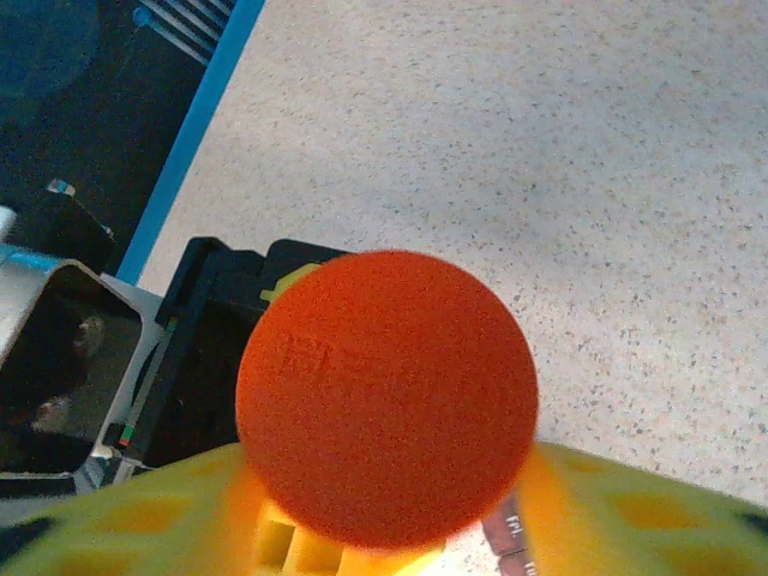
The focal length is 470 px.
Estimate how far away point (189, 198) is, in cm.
57.9
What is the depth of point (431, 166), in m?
0.40
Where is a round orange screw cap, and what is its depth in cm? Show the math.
Location: (388, 402)
Opposite edges: (237, 400), (537, 400)
Apparent size = 537 - 237 = 300 px
True size ~ 4.7 cm
Depth = focal length * true size / apparent size = 470 * 4.7 / 300 = 7.4 cm
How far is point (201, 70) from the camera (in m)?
0.63
